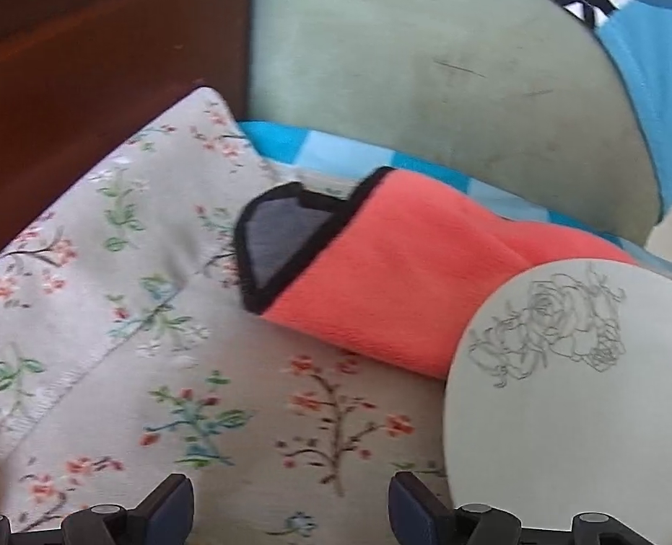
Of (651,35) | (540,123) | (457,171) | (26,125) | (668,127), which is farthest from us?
(457,171)

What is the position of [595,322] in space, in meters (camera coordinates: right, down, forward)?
(0.116, 0.019, 0.222)

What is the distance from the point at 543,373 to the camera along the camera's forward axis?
206mm

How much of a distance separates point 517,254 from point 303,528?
158mm

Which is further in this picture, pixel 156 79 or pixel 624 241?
pixel 624 241

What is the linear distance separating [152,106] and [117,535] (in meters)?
0.25

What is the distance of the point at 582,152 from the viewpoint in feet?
1.06

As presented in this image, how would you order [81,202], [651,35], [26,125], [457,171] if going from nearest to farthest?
[26,125], [81,202], [651,35], [457,171]

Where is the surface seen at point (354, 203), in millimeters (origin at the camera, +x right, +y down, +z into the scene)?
(8, -30, 235)

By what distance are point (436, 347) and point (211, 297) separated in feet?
0.34

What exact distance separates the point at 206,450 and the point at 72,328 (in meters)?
0.08

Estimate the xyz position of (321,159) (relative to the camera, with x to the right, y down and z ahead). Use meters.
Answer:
(-0.009, -0.073, 0.344)

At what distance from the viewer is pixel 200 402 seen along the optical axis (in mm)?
196

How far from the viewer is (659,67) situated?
26.4cm

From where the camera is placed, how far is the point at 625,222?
0.34 m

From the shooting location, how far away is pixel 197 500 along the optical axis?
0.17 m

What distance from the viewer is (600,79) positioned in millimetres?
287

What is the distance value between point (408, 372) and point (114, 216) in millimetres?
147

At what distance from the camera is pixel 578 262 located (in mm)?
240

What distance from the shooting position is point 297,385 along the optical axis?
0.680ft

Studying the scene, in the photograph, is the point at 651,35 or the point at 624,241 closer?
the point at 651,35

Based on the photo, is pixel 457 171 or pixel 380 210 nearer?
pixel 380 210

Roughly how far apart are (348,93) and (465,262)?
0.19 metres
